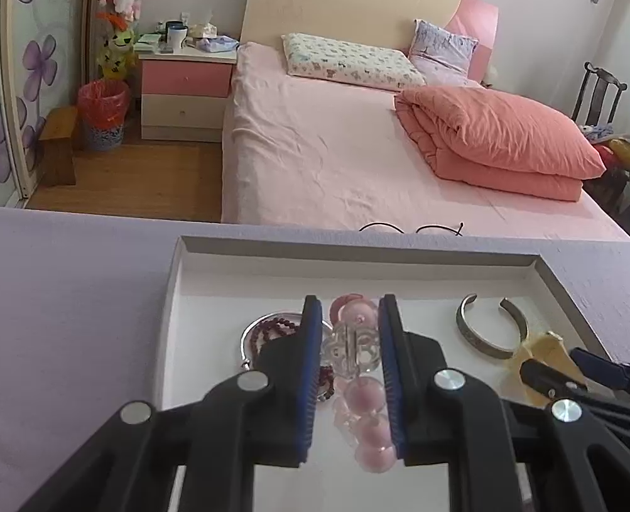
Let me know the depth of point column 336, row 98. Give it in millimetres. 1423
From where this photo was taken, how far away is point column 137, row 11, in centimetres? 146.3
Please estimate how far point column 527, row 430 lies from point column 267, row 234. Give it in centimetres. 28.3
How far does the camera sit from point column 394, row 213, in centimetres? 93.4
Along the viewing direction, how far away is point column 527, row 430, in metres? 0.064
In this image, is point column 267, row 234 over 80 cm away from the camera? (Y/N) N
